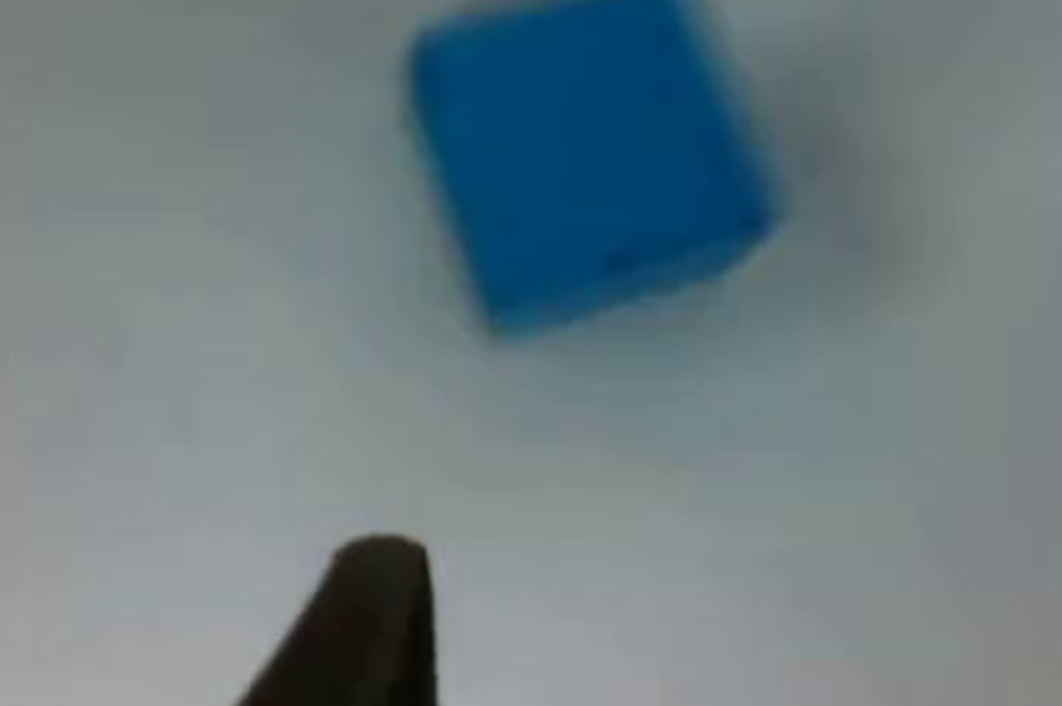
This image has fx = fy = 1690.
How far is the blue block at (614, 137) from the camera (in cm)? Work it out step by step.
Actual size ≈ 4.9 cm
Edge pixels: (443, 190), (733, 102)
Apparent size = √((733 - 443)² + (190 - 102)²) = 303 px
Depth = focal length × actual size / apparent size = 1690 × 4.9 / 303 = 27.3 cm
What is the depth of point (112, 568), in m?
0.293
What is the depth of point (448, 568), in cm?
29.7
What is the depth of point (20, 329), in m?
0.304
